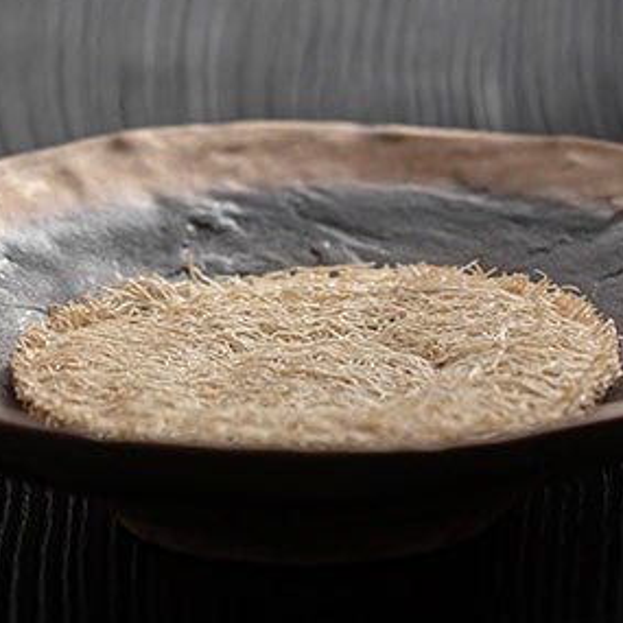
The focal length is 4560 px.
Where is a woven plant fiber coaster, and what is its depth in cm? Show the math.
Position in the image: (320, 357)
Endpoints: (9, 366), (617, 348)
Size in pixels = √((617 − 9)² + (366 − 348)²) = 608 px
True size ≈ 7.4 cm
Depth = focal length × true size ÷ size in pixels = 4560 × 7.4 ÷ 608 = 55.5 cm
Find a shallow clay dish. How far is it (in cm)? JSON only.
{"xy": [283, 210], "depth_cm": 61.5}
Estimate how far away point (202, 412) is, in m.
0.534
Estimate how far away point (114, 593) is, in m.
0.541
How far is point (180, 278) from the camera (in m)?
0.600
